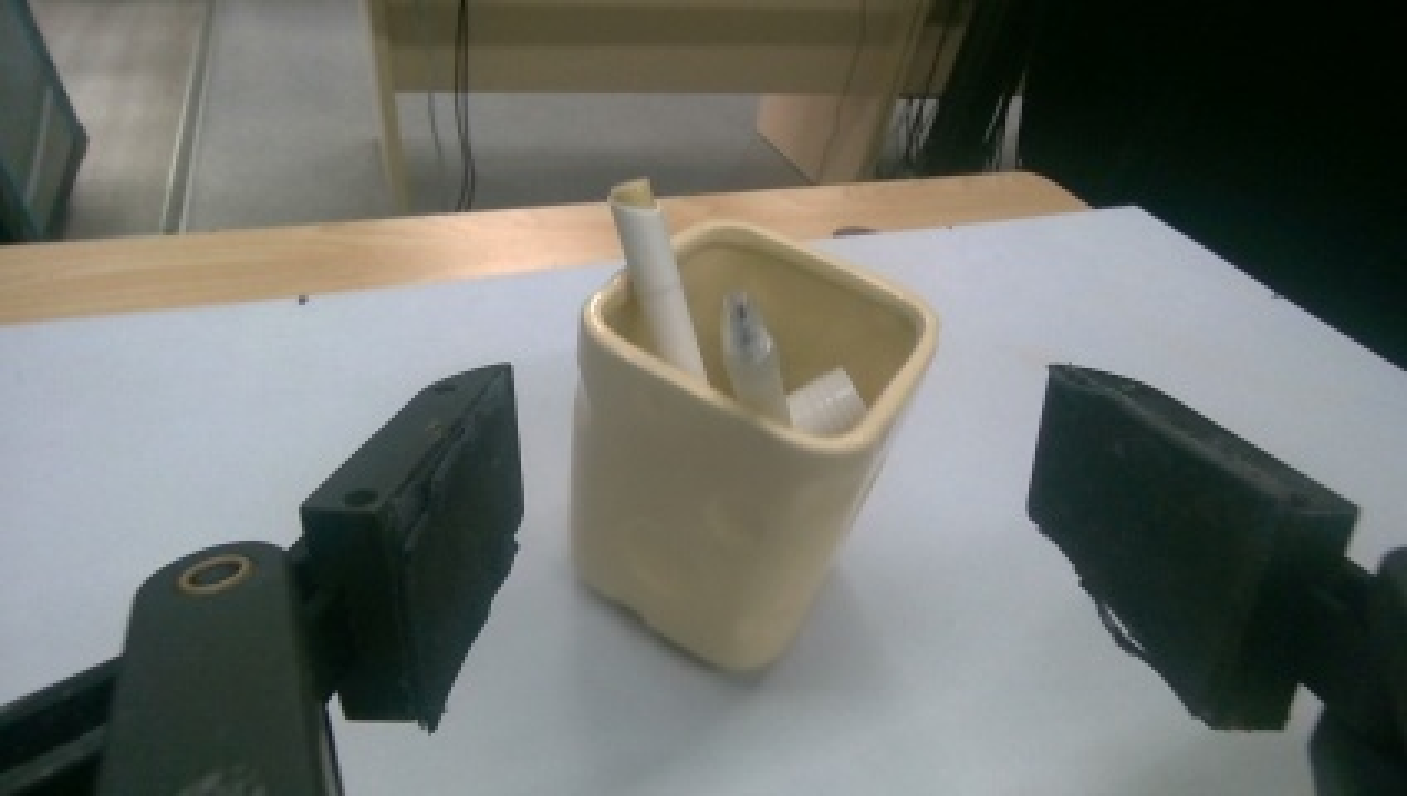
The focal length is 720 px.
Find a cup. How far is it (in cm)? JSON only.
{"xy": [715, 492], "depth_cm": 17.8}
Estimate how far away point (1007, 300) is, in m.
0.439
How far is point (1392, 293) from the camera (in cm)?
88.5
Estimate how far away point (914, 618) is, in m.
0.260
